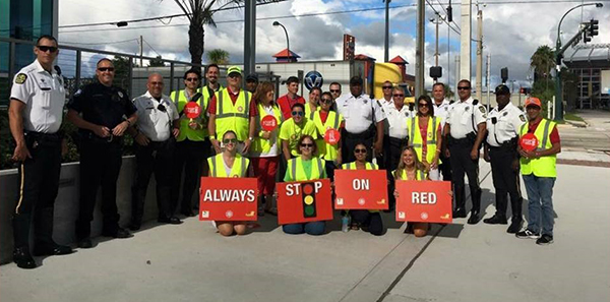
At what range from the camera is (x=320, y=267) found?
482 cm

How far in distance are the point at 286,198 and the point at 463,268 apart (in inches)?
84.9

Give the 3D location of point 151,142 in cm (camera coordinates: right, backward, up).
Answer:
(-183, -603, 10)

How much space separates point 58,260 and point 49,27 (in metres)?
9.76

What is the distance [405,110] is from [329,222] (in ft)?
6.82

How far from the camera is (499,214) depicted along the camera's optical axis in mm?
6863

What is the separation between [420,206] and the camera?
5.96 meters

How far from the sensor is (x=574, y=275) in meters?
4.81

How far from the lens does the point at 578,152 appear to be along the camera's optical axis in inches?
736

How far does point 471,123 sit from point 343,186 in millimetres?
2054

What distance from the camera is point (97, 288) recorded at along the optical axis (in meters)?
4.14

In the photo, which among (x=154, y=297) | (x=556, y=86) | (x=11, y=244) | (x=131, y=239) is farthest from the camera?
(x=556, y=86)

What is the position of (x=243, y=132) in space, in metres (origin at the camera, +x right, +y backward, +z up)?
(-0.78, -6.43, 0.23)

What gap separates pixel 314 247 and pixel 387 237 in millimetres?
1036

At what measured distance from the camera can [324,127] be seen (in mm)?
6746

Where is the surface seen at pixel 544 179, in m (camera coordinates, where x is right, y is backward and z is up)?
(2.74, -5.77, -0.33)

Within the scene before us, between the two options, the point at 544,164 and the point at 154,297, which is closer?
the point at 154,297

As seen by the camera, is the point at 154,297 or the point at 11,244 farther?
the point at 11,244

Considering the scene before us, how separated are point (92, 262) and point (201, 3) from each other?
16.4m

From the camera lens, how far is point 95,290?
409 cm

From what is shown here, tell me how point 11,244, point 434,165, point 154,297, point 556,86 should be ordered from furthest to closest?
1. point 556,86
2. point 434,165
3. point 11,244
4. point 154,297

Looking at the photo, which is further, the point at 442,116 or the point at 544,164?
the point at 442,116

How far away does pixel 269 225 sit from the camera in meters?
6.53
